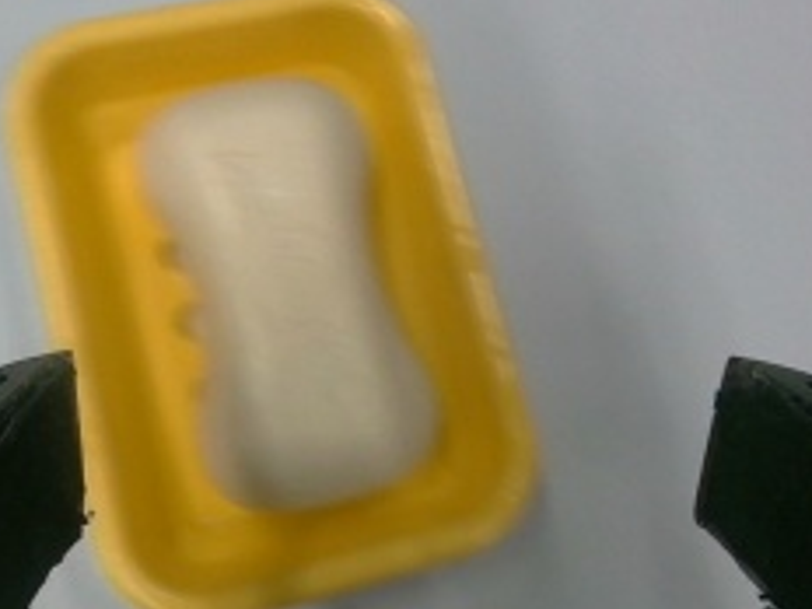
Is the strip of image to the left of the soap bar narrower than the strip to its right?
(A) yes
(B) no
Answer: (A)
If this image were displayed normally, would the soap bar show up on the left or right half?
(A) right
(B) left
Answer: (B)
If this photo were flipped top-to-bottom, on which side would the yellow soap dish at 215,561 appear, right or left?
(A) right
(B) left
Answer: (B)
